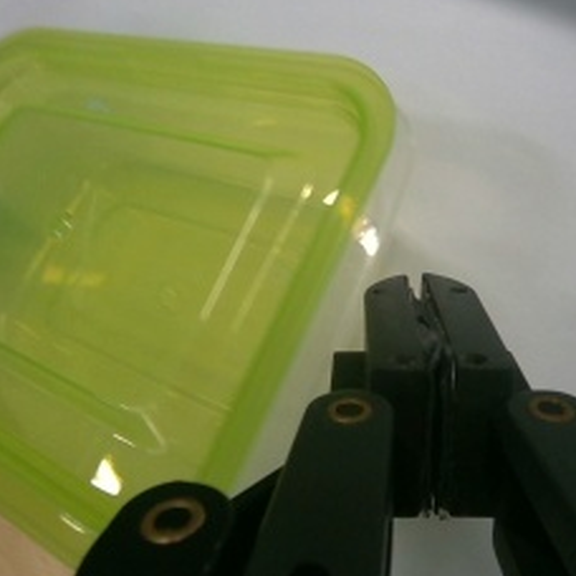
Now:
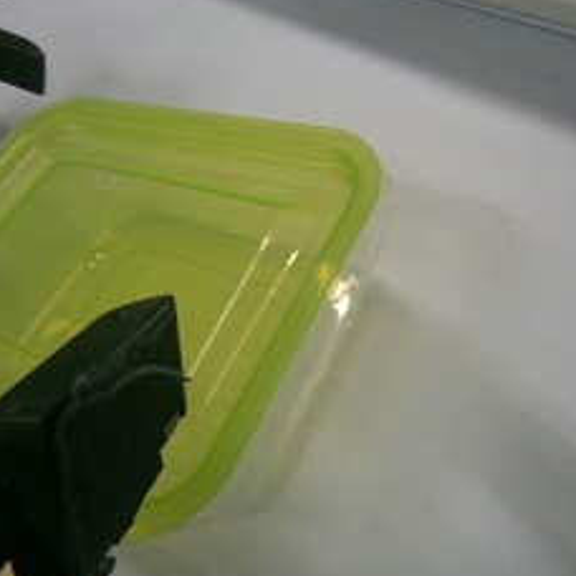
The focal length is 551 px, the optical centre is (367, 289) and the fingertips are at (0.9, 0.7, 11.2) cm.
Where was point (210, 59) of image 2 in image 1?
out of view
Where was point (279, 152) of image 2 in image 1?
[272, 85]
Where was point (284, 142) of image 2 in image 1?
[277, 72]
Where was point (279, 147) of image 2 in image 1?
[272, 78]
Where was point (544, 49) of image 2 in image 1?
out of view
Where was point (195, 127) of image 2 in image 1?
[170, 56]
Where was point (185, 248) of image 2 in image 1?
[173, 199]
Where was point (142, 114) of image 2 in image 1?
[106, 41]
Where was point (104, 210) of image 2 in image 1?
[75, 156]
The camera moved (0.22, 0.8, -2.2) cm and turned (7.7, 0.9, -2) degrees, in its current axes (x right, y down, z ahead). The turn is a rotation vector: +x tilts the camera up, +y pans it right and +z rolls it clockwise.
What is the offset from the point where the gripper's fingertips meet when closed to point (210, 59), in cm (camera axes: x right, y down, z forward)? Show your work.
Same point in image 1: out of view, so can't triangulate
Estimated depth ≈ 28.2 cm
Right of the camera = (x - centre x) × depth / focal length = (210 - 367) × 28.2 / 551 = -8.0 cm
Down from the camera = (y - centre y) × depth / focal length = (59 - 289) × 28.2 / 551 = -11.8 cm
From the fingertips = (right, down, depth) - fingertips = (-8.0, -11.8, 28.2) - (0.9, 0.7, 11.2) = (-8.9, -12.5, 17.0) cm
Would the fingertips close on that exact spot? no
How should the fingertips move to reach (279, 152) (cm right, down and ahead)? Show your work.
Same point in image 1: (272, 85)
Lens distortion: small, but there's too little parallax to triangulate reliably
Estimated depth ≈ 18.4 cm
Right of the camera = (x - centre x) × depth / focal length = (279 - 367) × 18.4 / 551 = -2.9 cm
Down from the camera = (y - centre y) × depth / focal length = (152 - 289) × 18.4 / 551 = -4.6 cm
From the fingertips = (right, down, depth) - fingertips = (-2.9, -4.6, 18.4) - (0.9, 0.7, 11.2) = (-3.8, -5.3, 7.2) cm
Would the fingertips close on that exact spot? no
